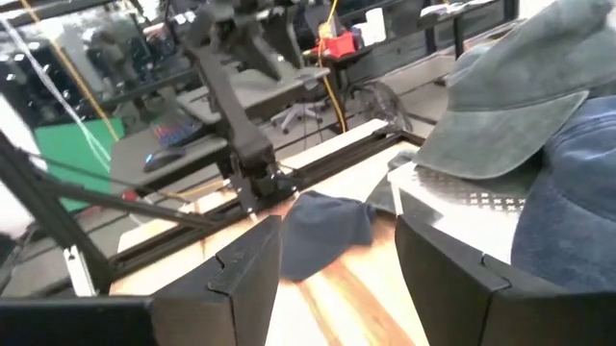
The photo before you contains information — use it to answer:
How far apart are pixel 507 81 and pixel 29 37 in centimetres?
401.4

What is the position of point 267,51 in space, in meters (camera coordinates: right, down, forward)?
(-0.057, -0.149, 0.380)

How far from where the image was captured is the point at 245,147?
62.8 cm

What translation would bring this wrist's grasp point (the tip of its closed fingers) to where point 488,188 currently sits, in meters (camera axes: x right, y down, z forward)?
(0.164, -0.003, 0.201)

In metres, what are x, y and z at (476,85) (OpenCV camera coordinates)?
(0.168, -0.091, 0.319)

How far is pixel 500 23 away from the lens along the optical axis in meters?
4.756

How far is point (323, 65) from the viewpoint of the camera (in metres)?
2.639

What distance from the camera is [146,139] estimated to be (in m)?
1.252

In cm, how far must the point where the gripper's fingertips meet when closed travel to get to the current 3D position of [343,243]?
42.2

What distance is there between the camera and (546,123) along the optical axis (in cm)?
27.4

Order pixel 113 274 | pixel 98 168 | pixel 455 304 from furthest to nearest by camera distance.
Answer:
pixel 98 168 → pixel 113 274 → pixel 455 304

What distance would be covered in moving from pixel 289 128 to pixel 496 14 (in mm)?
3731

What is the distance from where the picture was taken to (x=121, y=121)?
3444mm

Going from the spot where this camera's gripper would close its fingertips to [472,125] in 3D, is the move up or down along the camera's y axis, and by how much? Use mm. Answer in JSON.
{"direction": "up", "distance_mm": 68}

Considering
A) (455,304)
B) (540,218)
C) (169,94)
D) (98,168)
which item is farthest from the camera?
(169,94)

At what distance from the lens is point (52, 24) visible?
2.930 m

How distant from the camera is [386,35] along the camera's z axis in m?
2.463

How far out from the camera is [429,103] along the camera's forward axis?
3195 millimetres

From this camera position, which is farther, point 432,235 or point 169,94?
point 169,94

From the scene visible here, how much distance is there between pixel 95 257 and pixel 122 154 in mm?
701

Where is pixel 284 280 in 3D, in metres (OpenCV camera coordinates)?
(-0.048, 0.176, 0.510)

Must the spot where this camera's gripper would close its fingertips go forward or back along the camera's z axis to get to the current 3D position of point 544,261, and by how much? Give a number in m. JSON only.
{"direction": "forward", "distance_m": 0.125}

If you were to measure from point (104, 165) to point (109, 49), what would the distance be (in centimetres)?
122.1

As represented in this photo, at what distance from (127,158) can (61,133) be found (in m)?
2.691

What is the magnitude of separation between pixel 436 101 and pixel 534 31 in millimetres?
3154

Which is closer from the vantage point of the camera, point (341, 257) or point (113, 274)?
point (341, 257)

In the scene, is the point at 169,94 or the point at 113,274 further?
the point at 169,94
